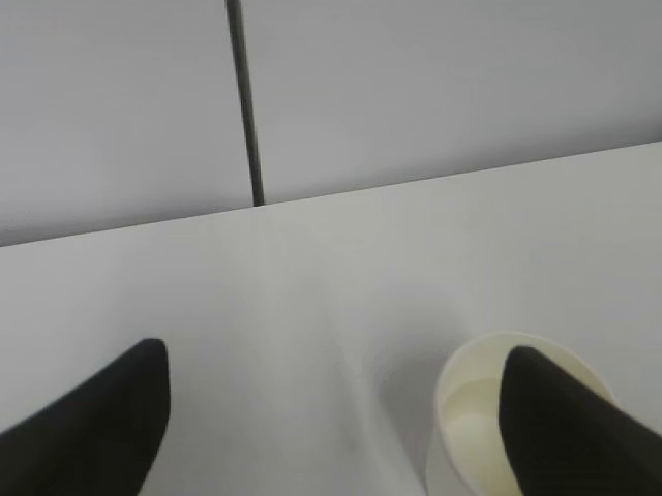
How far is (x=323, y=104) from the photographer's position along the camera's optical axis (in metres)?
0.334

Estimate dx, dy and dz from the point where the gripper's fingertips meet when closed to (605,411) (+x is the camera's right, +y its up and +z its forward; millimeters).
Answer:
(45, 4, -31)

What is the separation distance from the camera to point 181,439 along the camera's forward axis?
0.263m

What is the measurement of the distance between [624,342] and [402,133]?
197mm

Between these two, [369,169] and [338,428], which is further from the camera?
[369,169]

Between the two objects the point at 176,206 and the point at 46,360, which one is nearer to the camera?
the point at 46,360

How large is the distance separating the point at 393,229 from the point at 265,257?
0.307 ft

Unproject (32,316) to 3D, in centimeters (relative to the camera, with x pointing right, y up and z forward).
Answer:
(-18.0, -5.2, 30.9)

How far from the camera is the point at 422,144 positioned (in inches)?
15.35

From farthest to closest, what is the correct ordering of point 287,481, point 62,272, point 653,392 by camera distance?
point 62,272 → point 653,392 → point 287,481

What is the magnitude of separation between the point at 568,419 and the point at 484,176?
33.3 centimetres

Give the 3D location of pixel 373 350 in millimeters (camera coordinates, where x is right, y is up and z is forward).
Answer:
(25, -71, 300)

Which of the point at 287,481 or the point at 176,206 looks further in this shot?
the point at 176,206

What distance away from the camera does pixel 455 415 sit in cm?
26.3

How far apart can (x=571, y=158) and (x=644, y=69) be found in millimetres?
84

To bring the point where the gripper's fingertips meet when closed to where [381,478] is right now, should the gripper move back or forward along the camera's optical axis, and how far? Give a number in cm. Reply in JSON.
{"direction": "forward", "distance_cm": 13.3}

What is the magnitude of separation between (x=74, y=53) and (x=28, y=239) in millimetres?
161

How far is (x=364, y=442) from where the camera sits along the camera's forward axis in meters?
0.264

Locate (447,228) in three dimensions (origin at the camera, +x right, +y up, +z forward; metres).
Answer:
(0.084, 0.002, 0.366)

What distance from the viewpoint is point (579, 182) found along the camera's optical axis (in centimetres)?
40.3

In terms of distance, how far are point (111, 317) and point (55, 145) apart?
11.1cm

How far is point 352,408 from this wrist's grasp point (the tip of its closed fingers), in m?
0.168

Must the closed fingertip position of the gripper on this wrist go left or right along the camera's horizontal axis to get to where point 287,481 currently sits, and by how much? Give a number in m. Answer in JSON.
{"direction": "left", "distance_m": 0.024}

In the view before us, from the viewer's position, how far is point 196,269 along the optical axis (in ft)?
1.103

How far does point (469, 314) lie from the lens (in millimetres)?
318

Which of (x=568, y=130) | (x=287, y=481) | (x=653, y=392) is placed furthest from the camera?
(x=568, y=130)

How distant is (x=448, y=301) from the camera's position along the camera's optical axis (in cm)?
32.5
